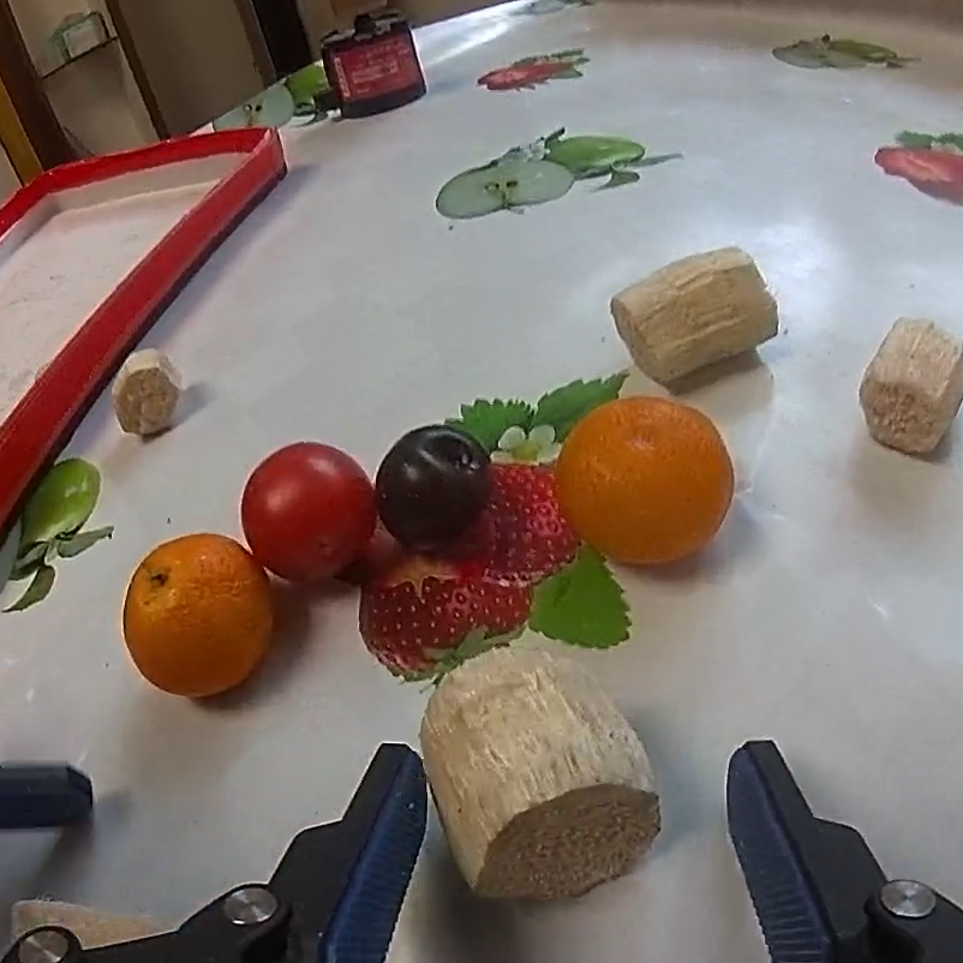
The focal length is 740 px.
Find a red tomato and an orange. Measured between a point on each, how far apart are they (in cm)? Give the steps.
Red tomato: pixel (310, 518), depth: about 14.9 cm
Orange: pixel (644, 474), depth: about 13.8 cm
Difference across the image: about 6.9 cm
Depth difference = 14.9 - 13.8 = 1.1 cm
Distance = sqrt(difference across the image^2 + depth difference^2) = sqrt(6.9^2 + 1.1^2) = 7.0 cm
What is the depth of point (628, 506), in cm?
14.0
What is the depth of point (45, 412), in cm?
20.7
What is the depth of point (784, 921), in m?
0.087
